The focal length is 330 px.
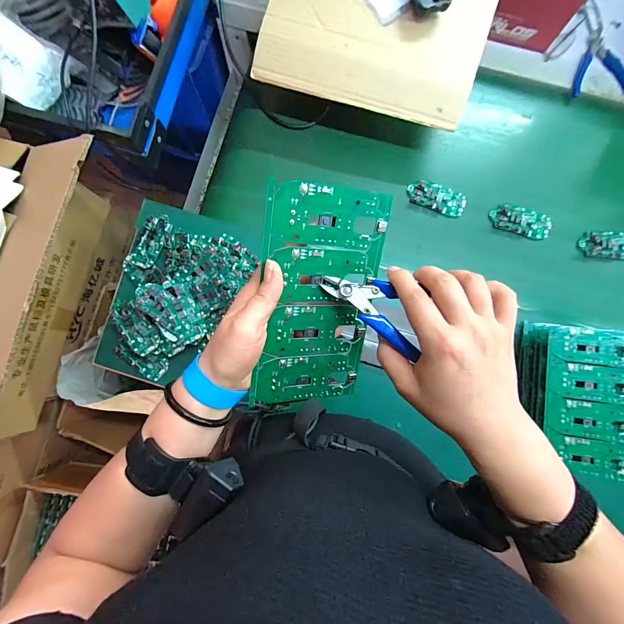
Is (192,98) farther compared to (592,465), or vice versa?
(192,98)

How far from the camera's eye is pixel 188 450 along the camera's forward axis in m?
0.263

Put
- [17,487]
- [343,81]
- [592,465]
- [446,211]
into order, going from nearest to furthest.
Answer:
[592,465] < [343,81] < [446,211] < [17,487]

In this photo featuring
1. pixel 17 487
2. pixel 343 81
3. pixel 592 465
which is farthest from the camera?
pixel 17 487

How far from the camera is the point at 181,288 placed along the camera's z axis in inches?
19.85

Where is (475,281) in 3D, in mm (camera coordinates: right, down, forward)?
(117, -22, 244)

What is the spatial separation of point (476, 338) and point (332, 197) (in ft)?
0.481

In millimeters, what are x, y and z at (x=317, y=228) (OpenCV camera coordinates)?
(3, -66, 262)

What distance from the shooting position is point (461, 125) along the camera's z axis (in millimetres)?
598

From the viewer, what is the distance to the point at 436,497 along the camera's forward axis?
0.933 ft

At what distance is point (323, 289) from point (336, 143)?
437mm

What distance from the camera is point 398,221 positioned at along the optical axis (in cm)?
59.5

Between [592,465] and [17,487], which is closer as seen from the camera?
[592,465]

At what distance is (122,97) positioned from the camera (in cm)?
56.2

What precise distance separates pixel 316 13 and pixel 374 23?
8.9cm

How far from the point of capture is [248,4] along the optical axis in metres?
0.614

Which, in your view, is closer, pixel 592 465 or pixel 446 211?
pixel 592 465

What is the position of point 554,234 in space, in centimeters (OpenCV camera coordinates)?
(40.5, -12.9, 57.7)

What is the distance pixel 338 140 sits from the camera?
60.5 centimetres

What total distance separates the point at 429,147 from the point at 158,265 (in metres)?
0.522

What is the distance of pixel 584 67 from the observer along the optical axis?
0.591m

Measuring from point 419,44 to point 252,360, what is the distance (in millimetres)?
559

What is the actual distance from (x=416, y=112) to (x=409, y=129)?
0.208ft
